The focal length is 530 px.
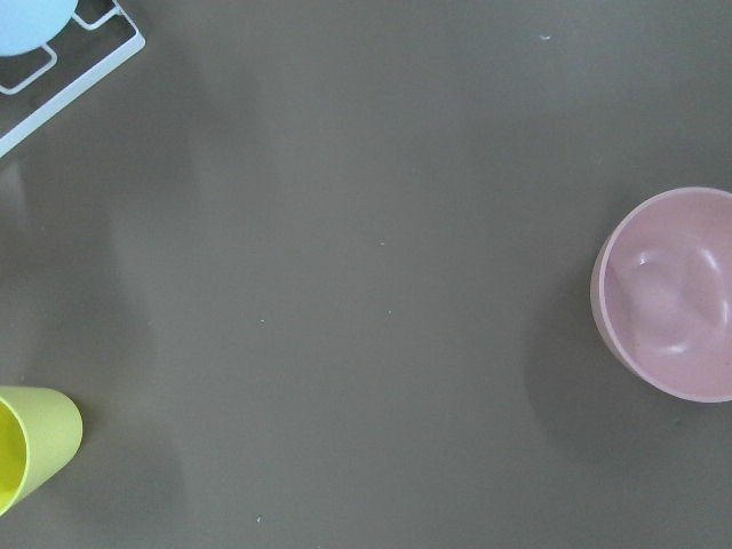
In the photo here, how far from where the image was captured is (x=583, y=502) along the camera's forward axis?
370 mm

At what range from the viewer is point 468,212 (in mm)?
387

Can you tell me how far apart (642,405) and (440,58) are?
292 millimetres

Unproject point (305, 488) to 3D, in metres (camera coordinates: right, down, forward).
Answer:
(-0.041, 0.144, 0.362)

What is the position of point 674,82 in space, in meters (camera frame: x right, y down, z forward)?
(0.235, -0.149, 0.404)

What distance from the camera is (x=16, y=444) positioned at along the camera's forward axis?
35.3 cm

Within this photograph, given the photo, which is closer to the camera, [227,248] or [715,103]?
[227,248]

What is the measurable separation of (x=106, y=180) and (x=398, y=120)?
21.3cm

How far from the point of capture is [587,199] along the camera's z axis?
39.2cm

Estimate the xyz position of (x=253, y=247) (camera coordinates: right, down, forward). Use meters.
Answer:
(-0.080, -0.021, 0.377)

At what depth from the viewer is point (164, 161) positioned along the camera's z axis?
1.247ft

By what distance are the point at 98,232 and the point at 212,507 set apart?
0.205 metres

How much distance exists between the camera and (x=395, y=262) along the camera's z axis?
1.249 ft

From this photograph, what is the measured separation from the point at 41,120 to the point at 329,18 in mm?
220

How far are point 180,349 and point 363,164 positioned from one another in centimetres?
18.4

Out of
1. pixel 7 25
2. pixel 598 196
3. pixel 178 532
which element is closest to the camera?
pixel 7 25

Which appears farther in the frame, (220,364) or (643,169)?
(643,169)

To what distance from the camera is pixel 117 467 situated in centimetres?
35.8

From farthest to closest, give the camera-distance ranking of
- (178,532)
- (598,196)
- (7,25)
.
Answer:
(598,196) > (178,532) > (7,25)

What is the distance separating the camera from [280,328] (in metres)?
0.372

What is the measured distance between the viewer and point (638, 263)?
0.385 metres

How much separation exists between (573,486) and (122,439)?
312 millimetres

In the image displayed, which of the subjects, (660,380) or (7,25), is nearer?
(7,25)
